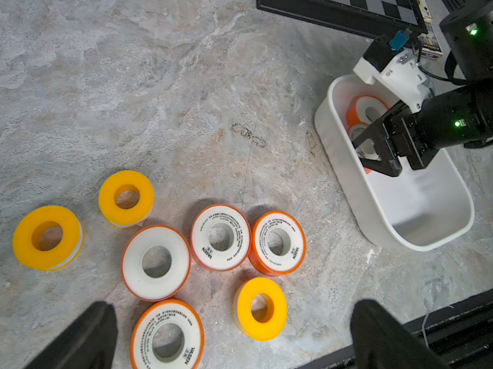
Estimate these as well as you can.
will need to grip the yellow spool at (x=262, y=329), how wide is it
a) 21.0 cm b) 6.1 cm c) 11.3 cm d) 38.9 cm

b

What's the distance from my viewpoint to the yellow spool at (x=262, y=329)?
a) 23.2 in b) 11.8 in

b

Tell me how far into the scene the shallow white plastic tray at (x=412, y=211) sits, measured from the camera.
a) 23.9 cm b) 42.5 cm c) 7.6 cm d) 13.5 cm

b

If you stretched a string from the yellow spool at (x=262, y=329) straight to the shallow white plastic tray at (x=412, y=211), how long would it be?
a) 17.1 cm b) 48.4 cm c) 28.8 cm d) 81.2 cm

c

